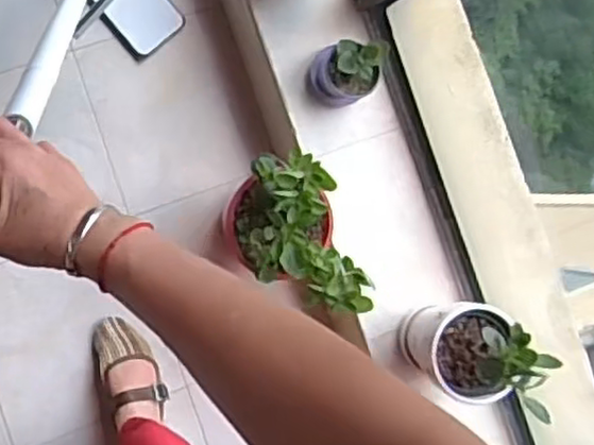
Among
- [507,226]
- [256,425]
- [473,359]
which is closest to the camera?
[256,425]

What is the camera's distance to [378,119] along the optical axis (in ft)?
3.79

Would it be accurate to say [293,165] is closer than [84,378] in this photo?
Yes

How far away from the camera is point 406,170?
1.18m

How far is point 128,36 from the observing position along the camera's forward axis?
45.00 inches

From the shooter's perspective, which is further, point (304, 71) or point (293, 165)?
point (304, 71)

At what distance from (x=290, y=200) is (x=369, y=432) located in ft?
2.24

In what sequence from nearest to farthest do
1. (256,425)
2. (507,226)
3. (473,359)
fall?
(256,425) < (473,359) < (507,226)

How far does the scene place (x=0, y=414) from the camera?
1.12 meters

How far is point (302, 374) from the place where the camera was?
1.163ft

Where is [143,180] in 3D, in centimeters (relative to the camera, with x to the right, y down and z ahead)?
(-25.1, -6.9, 115.7)

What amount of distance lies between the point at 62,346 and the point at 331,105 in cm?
57.7

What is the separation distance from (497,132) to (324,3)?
0.37 m

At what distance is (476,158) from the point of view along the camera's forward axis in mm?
1278

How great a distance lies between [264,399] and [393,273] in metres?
0.86

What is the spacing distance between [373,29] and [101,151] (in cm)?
47.6

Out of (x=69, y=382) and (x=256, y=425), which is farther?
(x=69, y=382)

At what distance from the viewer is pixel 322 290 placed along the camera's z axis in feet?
3.40

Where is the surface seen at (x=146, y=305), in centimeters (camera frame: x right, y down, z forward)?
(-8.5, 4.7, 40.3)

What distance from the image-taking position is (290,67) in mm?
1122

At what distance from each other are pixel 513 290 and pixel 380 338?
25.1 cm

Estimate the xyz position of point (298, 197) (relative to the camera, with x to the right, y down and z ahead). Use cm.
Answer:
(-0.1, -3.6, 99.4)

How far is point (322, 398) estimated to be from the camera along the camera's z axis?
1.134 feet
